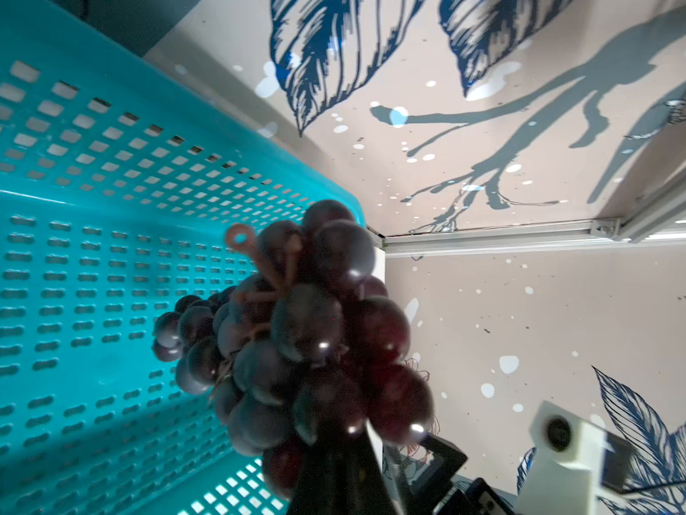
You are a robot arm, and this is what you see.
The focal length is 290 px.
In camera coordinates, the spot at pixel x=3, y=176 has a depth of 13.5cm.
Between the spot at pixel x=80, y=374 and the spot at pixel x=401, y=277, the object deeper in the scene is the spot at pixel x=401, y=277.
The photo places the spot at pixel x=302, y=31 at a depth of 19.5cm.
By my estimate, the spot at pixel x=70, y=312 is 16.6cm from the camera.
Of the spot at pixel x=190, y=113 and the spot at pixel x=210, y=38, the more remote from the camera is the spot at pixel x=210, y=38.
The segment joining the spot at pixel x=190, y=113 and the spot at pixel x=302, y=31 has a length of 11.3cm.
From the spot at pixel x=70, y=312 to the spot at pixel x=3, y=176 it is 7.4cm.
